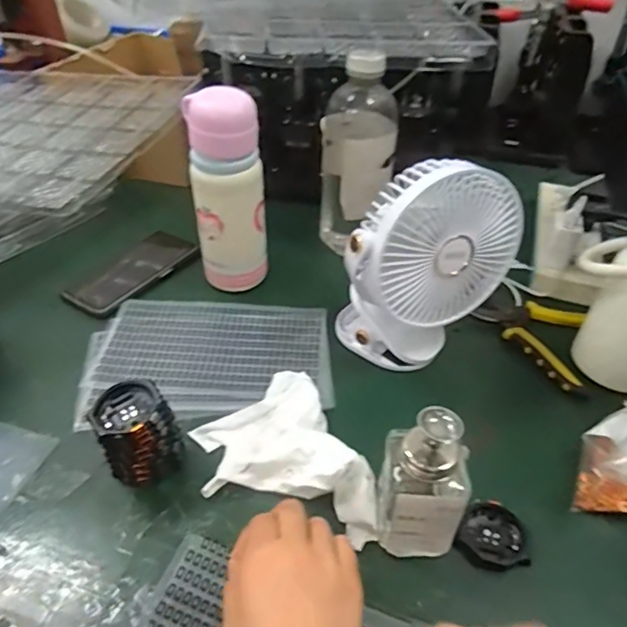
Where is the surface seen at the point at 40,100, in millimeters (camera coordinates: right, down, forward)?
(-372, -290, 725)

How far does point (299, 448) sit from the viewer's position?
16.64 inches

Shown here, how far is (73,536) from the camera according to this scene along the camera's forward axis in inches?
15.54

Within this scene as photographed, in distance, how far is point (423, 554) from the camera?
388 mm

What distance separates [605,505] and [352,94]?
0.46 m

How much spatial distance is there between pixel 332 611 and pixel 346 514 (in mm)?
118

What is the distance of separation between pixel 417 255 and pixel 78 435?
0.33 meters

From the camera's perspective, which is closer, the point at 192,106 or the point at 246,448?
the point at 246,448

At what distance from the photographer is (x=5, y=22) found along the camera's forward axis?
0.92 m

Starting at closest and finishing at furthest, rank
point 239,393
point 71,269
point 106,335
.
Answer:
point 239,393
point 106,335
point 71,269

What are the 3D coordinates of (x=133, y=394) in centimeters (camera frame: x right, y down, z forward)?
(-14.0, 6.3, 41.5)

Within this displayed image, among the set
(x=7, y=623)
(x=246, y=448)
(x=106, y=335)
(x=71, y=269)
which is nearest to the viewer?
(x=7, y=623)

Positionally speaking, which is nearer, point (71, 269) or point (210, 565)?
point (210, 565)

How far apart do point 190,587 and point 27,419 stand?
0.743ft

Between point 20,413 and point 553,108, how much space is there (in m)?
0.87

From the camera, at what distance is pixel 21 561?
0.38 meters

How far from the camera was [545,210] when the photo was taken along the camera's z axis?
741 millimetres

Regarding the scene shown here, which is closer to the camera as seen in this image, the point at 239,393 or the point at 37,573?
the point at 37,573

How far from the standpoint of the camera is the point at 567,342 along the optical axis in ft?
1.89

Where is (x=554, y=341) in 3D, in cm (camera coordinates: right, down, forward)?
(26.4, 3.1, 58.3)

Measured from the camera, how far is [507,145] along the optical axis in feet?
3.00

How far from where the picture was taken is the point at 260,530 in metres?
0.33

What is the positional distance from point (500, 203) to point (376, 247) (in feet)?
0.38
